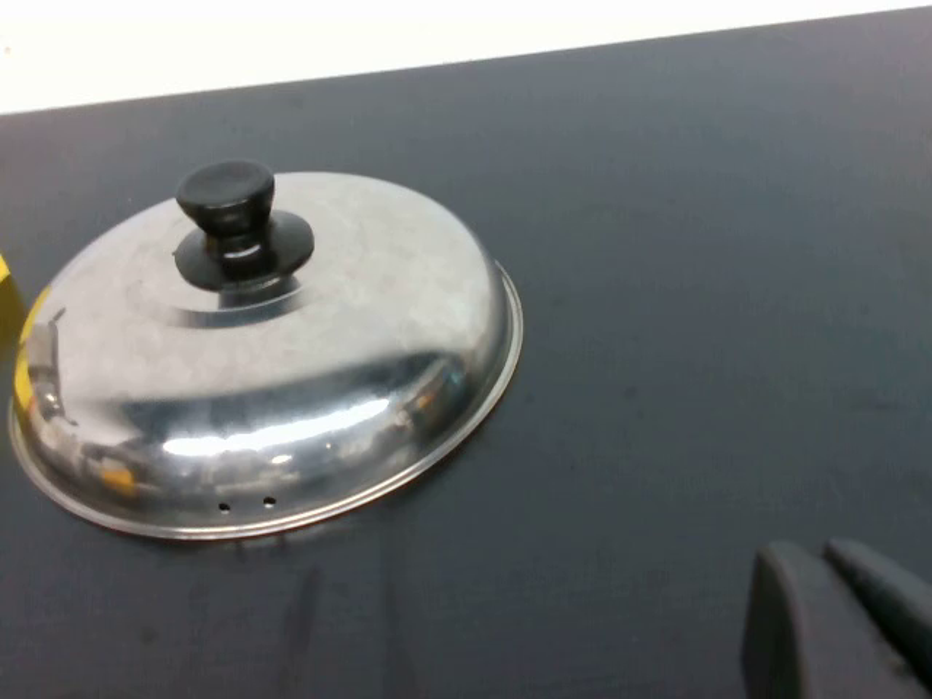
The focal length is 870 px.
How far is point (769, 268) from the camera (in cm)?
35.1
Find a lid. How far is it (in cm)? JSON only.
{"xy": [243, 372], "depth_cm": 28.9}
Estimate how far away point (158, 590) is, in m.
0.261
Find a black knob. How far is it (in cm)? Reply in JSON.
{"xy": [227, 195], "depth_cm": 30.5}
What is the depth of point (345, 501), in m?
0.280
